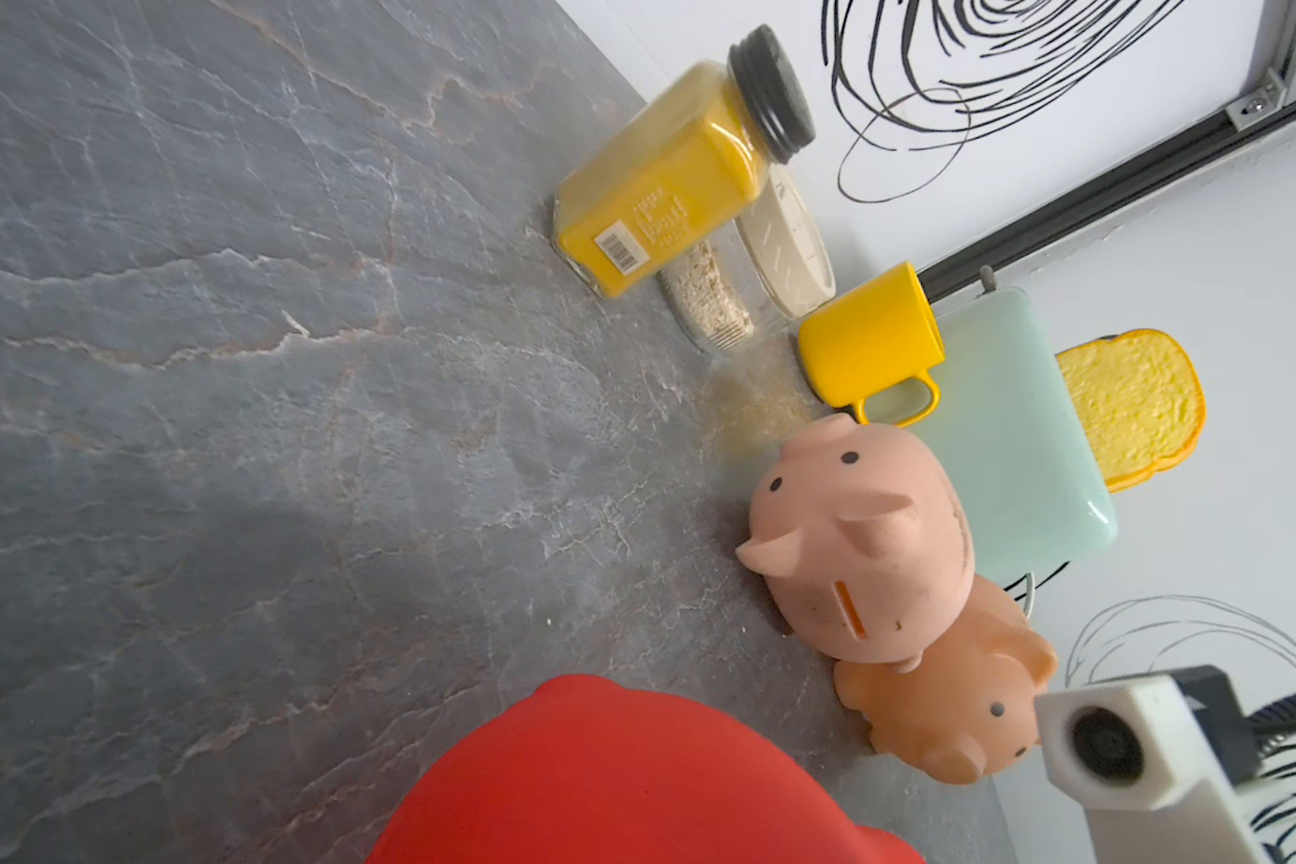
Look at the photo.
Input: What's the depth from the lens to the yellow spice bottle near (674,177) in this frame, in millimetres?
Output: 245 millimetres
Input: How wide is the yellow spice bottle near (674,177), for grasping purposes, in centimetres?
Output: 5 centimetres
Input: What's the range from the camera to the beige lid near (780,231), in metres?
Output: 0.31 metres
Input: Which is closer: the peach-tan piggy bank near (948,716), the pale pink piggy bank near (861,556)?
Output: the pale pink piggy bank
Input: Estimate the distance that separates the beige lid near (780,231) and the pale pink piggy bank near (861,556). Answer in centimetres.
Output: 15 centimetres
